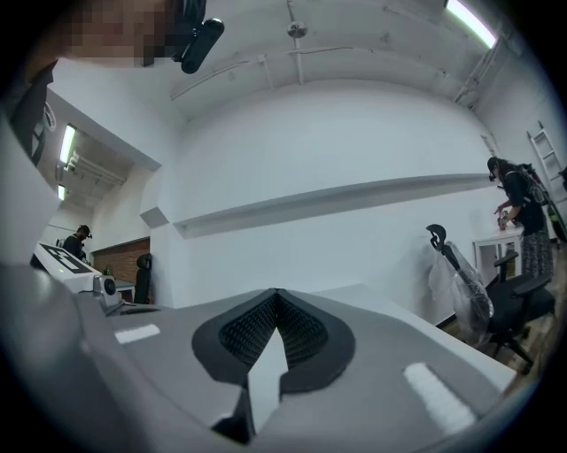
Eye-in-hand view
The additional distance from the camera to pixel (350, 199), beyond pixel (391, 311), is 24.6 inches.
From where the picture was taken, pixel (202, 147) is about 50.2 inches away.
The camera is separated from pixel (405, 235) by 35.3 inches.
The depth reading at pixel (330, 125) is 41.3 inches.
